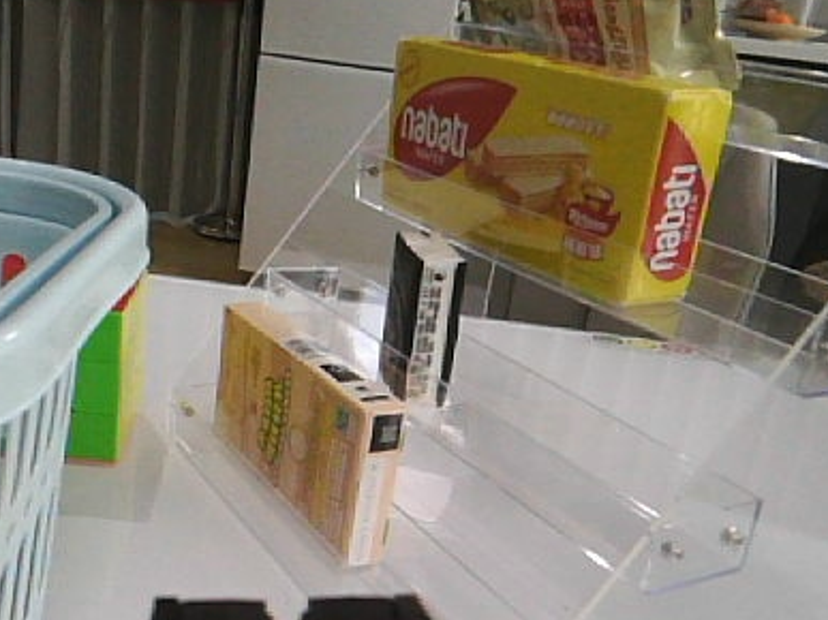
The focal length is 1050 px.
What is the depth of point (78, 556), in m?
0.496
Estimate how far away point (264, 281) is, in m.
0.626
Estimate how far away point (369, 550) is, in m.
0.503
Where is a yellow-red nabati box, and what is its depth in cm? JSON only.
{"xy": [576, 169], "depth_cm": 46.7}
